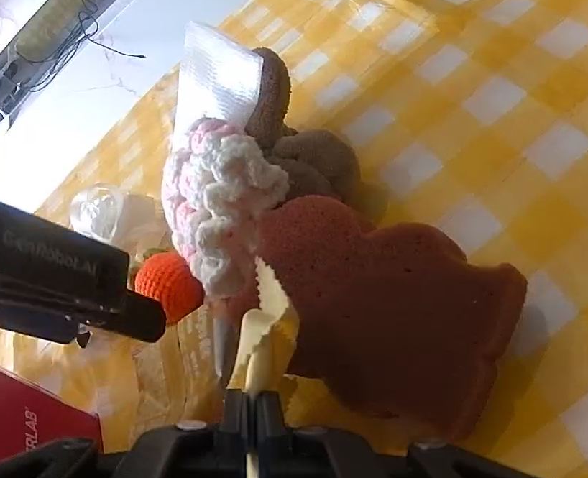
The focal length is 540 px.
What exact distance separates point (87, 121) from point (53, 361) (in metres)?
1.473

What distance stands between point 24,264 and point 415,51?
28.7cm

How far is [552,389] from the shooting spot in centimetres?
18.1

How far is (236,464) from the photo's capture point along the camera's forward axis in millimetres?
85

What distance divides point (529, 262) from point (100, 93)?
1.695m

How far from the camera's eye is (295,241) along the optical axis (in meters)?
0.225

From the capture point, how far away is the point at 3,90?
174.3 cm

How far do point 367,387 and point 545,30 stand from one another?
0.236 m

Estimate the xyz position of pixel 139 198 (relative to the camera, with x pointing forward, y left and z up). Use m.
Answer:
(0.391, 0.115, 0.031)

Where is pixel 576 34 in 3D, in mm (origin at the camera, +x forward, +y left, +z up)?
(264, -163, 119)

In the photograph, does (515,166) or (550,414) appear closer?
(550,414)

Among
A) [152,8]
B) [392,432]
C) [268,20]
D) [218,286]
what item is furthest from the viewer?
[152,8]

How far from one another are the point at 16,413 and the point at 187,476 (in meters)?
0.229

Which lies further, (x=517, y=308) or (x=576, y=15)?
(x=576, y=15)

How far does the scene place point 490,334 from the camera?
0.175 metres

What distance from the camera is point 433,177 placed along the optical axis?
27.5 centimetres

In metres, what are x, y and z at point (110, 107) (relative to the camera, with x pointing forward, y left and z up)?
(1.700, 0.608, 0.449)

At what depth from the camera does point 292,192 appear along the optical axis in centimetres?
25.9

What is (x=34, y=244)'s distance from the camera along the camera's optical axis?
15.2 cm

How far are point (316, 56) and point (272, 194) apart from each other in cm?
20.8

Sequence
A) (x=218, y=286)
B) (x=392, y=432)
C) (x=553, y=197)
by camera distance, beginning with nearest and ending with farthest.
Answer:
1. (x=392, y=432)
2. (x=553, y=197)
3. (x=218, y=286)

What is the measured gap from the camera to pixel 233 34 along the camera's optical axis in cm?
54.0
